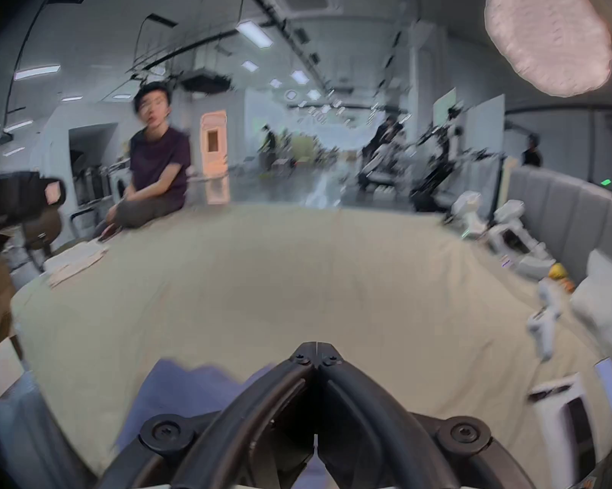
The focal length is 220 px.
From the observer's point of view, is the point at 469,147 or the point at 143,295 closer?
the point at 143,295

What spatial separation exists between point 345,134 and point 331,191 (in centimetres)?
342.4

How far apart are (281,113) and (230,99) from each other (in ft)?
5.836

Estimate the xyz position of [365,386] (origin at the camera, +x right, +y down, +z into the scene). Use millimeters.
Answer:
(20, 49, 62)

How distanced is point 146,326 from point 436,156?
10.046 feet

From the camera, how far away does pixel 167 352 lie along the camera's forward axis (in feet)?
0.875

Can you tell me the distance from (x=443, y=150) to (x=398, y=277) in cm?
252.1

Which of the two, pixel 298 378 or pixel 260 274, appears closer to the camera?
pixel 298 378

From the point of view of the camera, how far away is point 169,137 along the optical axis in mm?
890

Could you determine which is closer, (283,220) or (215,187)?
(283,220)

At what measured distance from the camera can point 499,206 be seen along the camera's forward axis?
839 mm

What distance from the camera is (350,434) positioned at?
0.168 ft

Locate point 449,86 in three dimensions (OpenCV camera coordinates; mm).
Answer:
(3693, -4263, 3838)

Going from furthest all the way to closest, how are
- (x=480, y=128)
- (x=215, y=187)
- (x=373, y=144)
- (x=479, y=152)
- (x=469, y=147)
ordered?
(x=215, y=187) > (x=373, y=144) > (x=469, y=147) > (x=480, y=128) > (x=479, y=152)

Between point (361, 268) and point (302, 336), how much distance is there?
0.251 metres

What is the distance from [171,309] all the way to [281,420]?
39.8 centimetres

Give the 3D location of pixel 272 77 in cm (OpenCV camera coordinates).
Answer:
(-119.0, -555.5, 578.0)

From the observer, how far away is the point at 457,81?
4.155 meters

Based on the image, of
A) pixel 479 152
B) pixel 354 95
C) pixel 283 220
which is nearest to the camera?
pixel 283 220

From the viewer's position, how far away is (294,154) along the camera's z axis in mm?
6579

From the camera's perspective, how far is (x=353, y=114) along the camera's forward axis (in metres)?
5.939

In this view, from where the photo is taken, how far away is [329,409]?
6.6 centimetres

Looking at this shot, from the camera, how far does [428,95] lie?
13.611 ft
